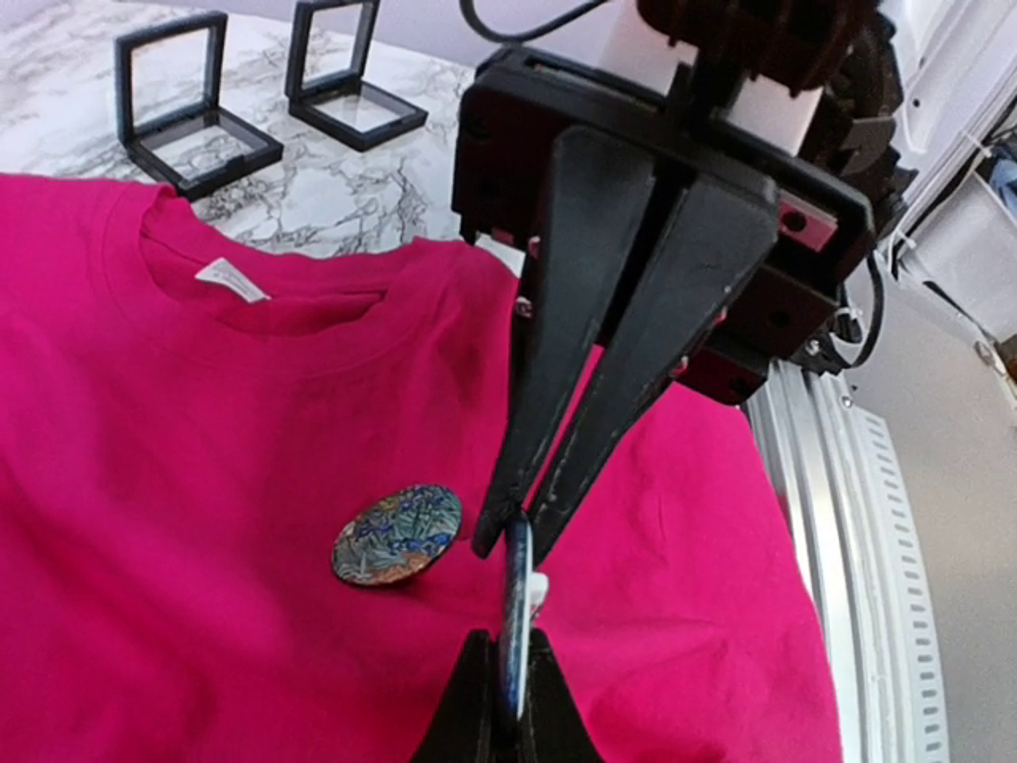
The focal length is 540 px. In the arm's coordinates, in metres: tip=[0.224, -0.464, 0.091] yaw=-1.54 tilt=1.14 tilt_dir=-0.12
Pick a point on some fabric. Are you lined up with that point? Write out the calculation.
Fabric: pixel (196, 433)
Spot straight below the gripper: (437, 686)
Gap right in the picture ≈ -0.091 m
Gap up in the picture ≈ 0.072 m
Picture right, in the arm's axes = (cos(yaw), sin(yaw)) = (cos(-1.54), sin(-1.54)) = (0.031, -1.000)
Picture up, in the arm's axes = (-sin(yaw), cos(yaw)) = (1.000, 0.031)
Move = gap right · picture right + gap up · picture up = -0.091 · (0.031, -1.000) + 0.072 · (1.000, 0.031) = (0.069, 0.093) m
Goal = tip + move = (0.224, -0.464) + (0.069, 0.093) = (0.293, -0.371) m
Distance to move = √(0.069² + 0.093²) = 0.116 m
Lined up (within 0.02 m)? 0.116 ≥ 0.02, so no
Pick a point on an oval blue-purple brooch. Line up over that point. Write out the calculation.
Oval blue-purple brooch: pixel (404, 533)
Spot straight below the gripper: (437, 686)
Gap right in the picture ≈ -0.016 m
Gap up in the picture ≈ 0.042 m
Picture right, in the arm's axes = (cos(yaw), sin(yaw)) = (cos(-1.54), sin(-1.54)) = (0.031, -1.000)
Picture up, in the arm's axes = (-sin(yaw), cos(yaw)) = (1.000, 0.031)
Move = gap right · picture right + gap up · picture up = -0.016 · (0.031, -1.000) + 0.042 · (1.000, 0.031) = (0.042, 0.017) m
Goal = tip + move = (0.224, -0.464) + (0.042, 0.017) = (0.266, -0.447) m
Distance to move = √(0.042² + 0.017²) = 0.045 m
Lined up to begin with (within 0.02 m)? 0.045 ≥ 0.02, so no
